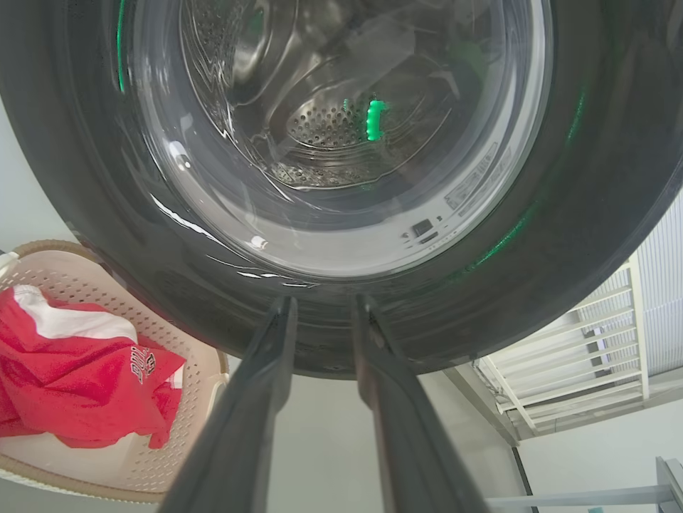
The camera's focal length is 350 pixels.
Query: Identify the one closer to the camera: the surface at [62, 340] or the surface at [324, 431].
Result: surface at [62, 340]
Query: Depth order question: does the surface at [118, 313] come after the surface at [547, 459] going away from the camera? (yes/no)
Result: no
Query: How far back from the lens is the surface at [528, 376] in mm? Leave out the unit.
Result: 2018
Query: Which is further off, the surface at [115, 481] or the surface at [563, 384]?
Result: surface at [563, 384]
